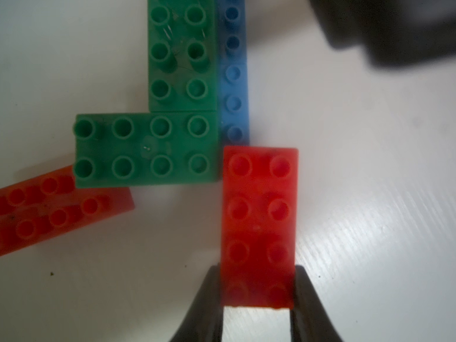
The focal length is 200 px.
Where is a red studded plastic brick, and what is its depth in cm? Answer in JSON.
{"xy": [258, 170], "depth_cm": 8.4}
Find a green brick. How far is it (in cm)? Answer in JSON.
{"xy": [133, 149], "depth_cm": 8.9}
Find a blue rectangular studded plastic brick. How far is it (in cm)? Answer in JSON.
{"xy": [231, 9], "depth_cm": 11.2}
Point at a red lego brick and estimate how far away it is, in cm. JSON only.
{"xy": [38, 208], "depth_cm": 10.4}
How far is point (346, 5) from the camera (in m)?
0.14
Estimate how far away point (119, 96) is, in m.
0.13
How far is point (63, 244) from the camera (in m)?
0.12
